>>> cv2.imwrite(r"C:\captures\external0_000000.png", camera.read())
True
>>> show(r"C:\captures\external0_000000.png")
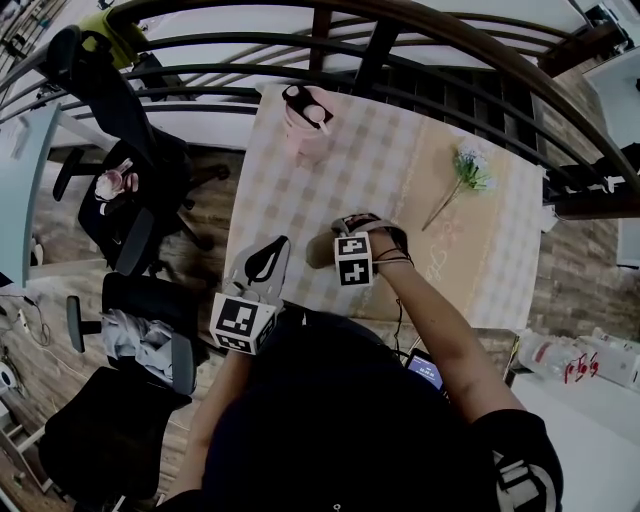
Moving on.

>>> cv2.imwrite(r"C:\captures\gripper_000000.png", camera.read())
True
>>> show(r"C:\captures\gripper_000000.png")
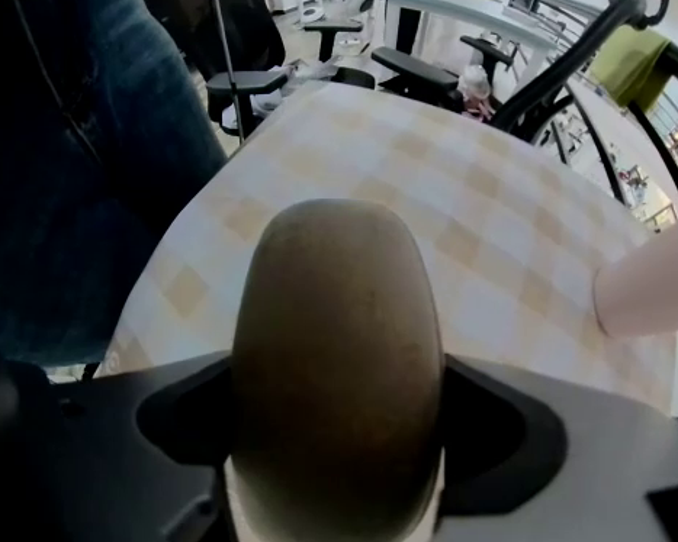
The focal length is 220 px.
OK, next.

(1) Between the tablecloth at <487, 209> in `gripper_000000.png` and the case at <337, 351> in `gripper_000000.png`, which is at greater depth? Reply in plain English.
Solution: The farther one is the tablecloth.
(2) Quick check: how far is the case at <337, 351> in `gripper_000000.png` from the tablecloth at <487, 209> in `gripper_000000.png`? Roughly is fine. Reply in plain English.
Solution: About 159 millimeters apart.
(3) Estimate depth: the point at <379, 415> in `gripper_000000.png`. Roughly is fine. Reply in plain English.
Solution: The camera is 81 millimeters from the point at <379, 415> in `gripper_000000.png`.
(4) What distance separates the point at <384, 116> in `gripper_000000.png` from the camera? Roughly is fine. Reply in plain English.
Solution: It's about 189 millimeters away.
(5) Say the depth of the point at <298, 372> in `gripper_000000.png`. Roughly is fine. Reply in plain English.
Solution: Somewhere near 86 millimeters.
